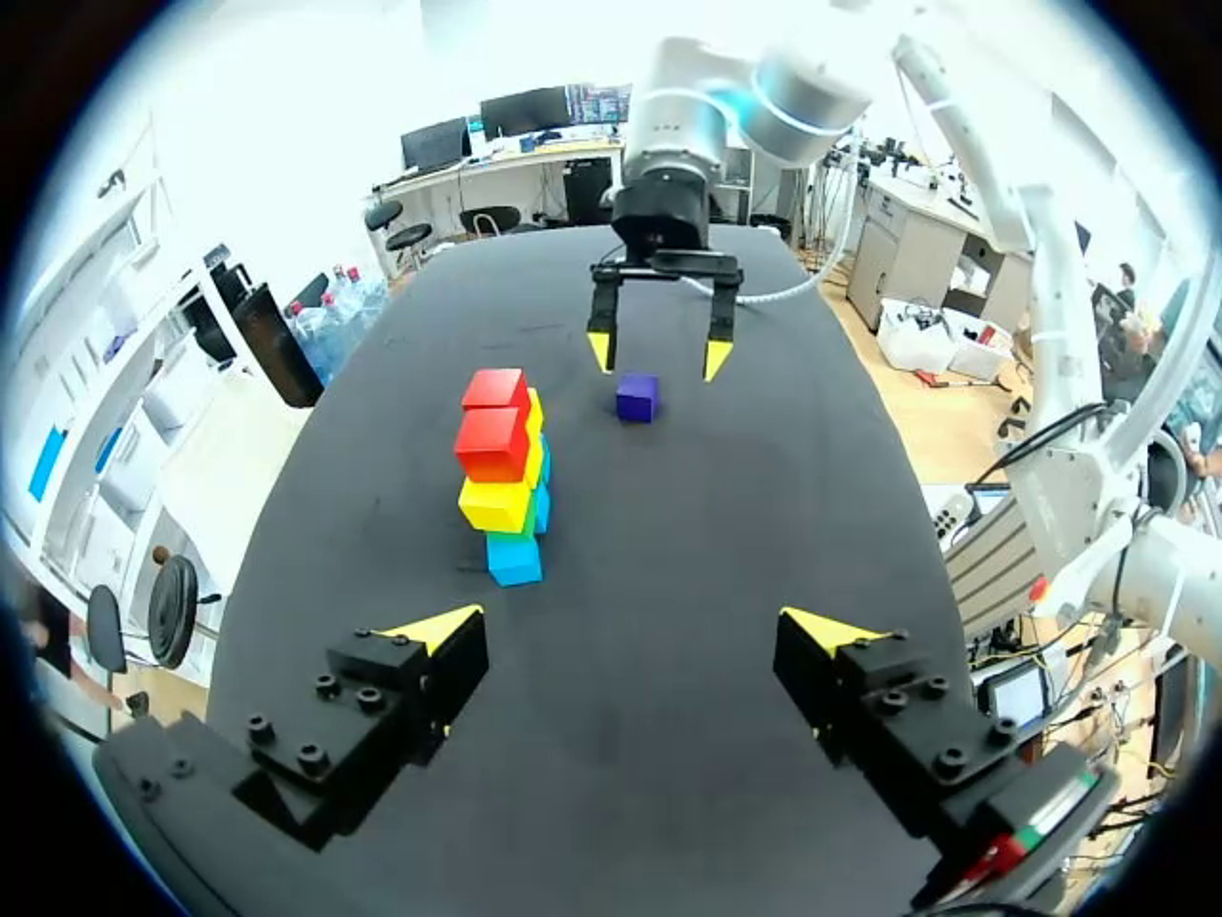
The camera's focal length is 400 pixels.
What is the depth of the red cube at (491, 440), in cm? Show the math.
Real size ≈ 3.9 cm
Opposite edges: (491, 409), (491, 482)
Size in the image = 482 − 409 = 73 px
Distance = focal length × real size ÷ size in the image = 400 × 3.9 ÷ 73 = 21.4 cm
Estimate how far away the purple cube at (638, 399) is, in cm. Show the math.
Real size ≈ 4.2 cm
Opposite edges: (638, 373), (638, 421)
Size in the image = 421 − 373 = 48 px
Distance = focal length × real size ÷ size in the image = 400 × 4.2 ÷ 48 = 35.0 cm
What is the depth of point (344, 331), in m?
1.43
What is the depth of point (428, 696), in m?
0.06
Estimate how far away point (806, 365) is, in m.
0.40
